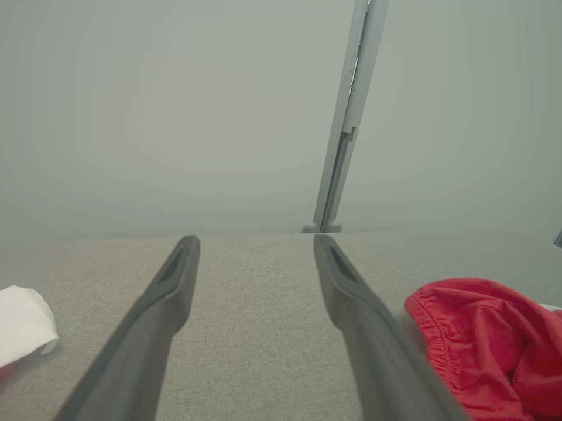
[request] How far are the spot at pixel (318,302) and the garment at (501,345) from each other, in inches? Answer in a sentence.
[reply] A string stretched from the spot at pixel (318,302) to the garment at (501,345) would measure 6.4 inches.
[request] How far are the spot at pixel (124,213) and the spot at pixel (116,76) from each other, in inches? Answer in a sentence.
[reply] A string stretched from the spot at pixel (124,213) to the spot at pixel (116,76) would measure 11.5 inches.
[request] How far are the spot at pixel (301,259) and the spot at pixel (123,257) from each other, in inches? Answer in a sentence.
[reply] A string stretched from the spot at pixel (301,259) to the spot at pixel (123,257) would measure 9.5 inches.
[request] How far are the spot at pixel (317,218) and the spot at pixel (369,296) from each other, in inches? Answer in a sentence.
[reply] A string stretched from the spot at pixel (317,218) to the spot at pixel (369,296) would measure 29.2 inches.
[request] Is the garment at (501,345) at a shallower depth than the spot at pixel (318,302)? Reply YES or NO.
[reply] YES
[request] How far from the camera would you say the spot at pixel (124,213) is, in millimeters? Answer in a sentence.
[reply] Relative to the camera, the spot at pixel (124,213) sits at a depth of 646 millimeters.
